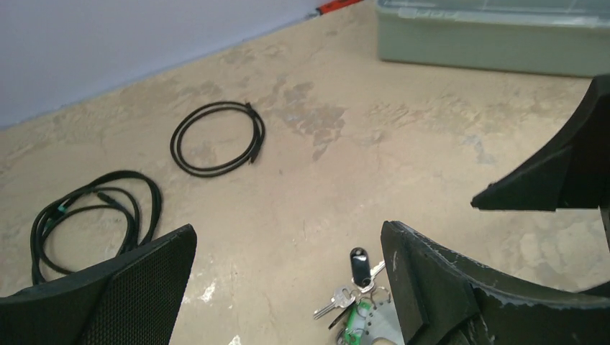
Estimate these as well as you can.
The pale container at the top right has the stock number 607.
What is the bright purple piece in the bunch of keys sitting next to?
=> There is no bright purple piece in the bunch; the brightly coloured piece is green, and it sits among the keys.
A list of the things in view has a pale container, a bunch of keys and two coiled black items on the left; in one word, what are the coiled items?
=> Cables
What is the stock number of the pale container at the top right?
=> Its stock number is 607.
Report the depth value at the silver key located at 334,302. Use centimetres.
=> 36.5
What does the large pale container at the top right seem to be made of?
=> It seems to be made of plastic.
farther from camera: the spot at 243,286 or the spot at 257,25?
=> spot at 257,25
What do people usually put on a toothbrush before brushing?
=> Toothpaste
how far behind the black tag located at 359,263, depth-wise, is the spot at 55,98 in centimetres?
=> 20.8
